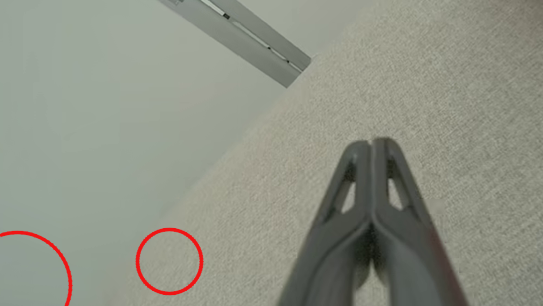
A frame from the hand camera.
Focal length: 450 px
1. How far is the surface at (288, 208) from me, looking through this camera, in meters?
The surface at (288, 208) appears at a camera distance of 0.312 m.
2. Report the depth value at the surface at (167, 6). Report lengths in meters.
From where the picture was taken, the surface at (167, 6) is about 0.735 m away.
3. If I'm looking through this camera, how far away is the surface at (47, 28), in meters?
The z-distance from the camera to the surface at (47, 28) is 0.755 m.
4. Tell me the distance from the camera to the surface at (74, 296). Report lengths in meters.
The image puts the surface at (74, 296) at a depth of 1.145 m.
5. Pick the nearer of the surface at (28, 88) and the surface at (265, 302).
Of the surface at (28, 88) and the surface at (265, 302), the one in front from the camera's view is the surface at (265, 302).
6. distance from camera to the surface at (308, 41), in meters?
The surface at (308, 41) appears at a camera distance of 0.777 m.
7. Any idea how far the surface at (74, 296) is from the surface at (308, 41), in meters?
The 3D distance between the surface at (74, 296) and the surface at (308, 41) comes to 0.806 m.
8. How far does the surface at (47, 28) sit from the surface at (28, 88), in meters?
The distance from the surface at (28, 88) to the surface at (47, 28) is 0.118 m.
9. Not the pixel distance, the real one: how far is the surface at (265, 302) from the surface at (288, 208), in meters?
The straight-line distance between the surface at (265, 302) and the surface at (288, 208) is 0.061 m.
